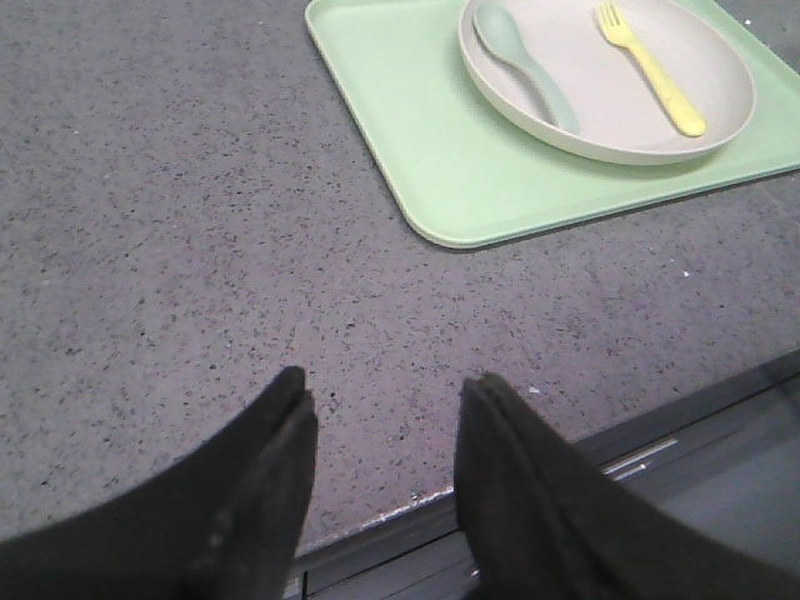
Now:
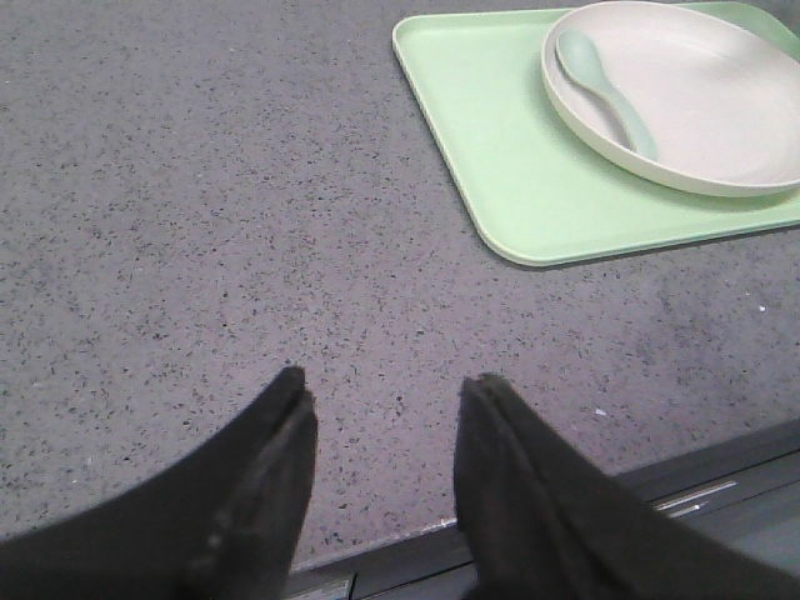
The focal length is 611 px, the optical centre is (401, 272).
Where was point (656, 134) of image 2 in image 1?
[578, 106]
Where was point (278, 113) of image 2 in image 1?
[189, 104]
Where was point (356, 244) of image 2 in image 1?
[280, 238]
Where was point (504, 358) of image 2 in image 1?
[437, 344]
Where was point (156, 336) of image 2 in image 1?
[69, 352]
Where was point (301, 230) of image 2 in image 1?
[221, 227]
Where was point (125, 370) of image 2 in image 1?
[37, 390]
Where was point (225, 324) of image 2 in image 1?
[143, 333]
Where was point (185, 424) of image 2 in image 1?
[106, 441]
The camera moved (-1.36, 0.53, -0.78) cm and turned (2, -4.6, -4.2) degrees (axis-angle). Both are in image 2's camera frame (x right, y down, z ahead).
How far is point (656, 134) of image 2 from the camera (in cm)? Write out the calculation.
Match in image 1: (578, 106)
Lens distortion: small
Corrected for the turn = (578, 106) rotated by (-2, 4.6, 4.2) degrees = (642, 140)
Shift in x = 642 - 656 = -14 px
Pixels from centre = 642 - 401 = 241 px
Depth = (focal length * move right - pixels from centre * move ahead) / shift = (611 * (-1.36) - 241 * (-0.78)) / (-14) = (-830.96 - (-187.98)) / (-14) = -642.98 / (-14) = 45.9 cm
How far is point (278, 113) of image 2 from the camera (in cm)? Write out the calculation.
Match in image 1: (189, 104)
Lens distortion: small
Corrected for the turn = (189, 104) rotated by (-2, 4.6, 4.2) degrees = (256, 118)
Shift in x = 256 - 278 = -22 px
Pixels from centre = 256 - 401 = -145 px
Depth = (focal length * move right - pixels from centre * move ahead) / shift = (611 * (-1.36) - (-145) * (-0.78)) / (-22) = (-830.96 - 113.1) / (-22) = -944.06 / (-22) = 42.9 cm
